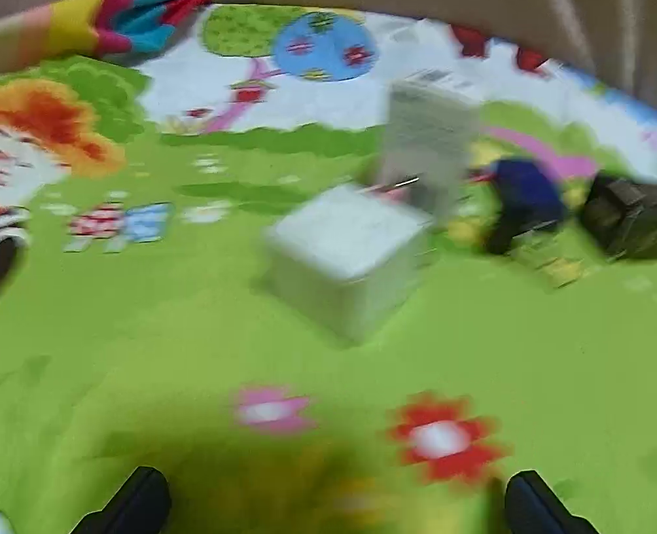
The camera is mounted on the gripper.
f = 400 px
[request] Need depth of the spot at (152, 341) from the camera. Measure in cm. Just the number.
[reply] 14.0
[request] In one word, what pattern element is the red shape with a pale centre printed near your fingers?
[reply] Flower
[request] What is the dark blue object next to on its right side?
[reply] It is next to a black, box-shaped object.
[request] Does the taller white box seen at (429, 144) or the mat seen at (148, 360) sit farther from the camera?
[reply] taller white box
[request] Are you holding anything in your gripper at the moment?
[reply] No, my gripper's fingers are apart with nothing between their tips.
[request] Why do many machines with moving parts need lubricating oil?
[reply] Oil reduces friction between moving parts, so they wear less and stay cooler.
